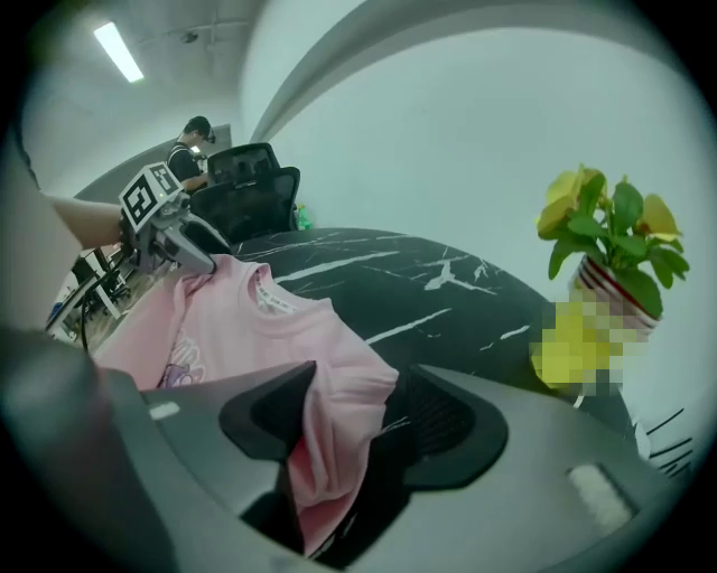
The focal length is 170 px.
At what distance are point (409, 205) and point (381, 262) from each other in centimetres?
46.2

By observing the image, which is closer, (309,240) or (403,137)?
(309,240)

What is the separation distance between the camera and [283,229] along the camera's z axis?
976mm

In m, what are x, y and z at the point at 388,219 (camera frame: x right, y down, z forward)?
(0.106, -0.277, 0.712)

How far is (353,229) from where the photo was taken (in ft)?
1.221

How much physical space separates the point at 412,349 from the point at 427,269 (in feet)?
0.438

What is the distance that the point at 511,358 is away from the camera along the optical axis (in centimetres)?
11.6

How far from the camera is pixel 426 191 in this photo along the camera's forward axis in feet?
1.717

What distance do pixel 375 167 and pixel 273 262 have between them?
2.041 ft

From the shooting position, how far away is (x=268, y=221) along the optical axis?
84.9 cm

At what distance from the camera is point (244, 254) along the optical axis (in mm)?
311

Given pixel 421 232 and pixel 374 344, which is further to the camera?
pixel 421 232

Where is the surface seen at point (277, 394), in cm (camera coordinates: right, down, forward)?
(-3.5, 4.5, 5.6)

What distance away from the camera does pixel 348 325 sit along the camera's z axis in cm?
16.3

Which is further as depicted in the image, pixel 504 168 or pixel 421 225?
pixel 421 225

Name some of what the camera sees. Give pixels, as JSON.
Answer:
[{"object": "person", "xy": [193, 141]}]

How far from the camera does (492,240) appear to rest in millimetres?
420

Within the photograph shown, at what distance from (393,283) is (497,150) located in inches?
18.50
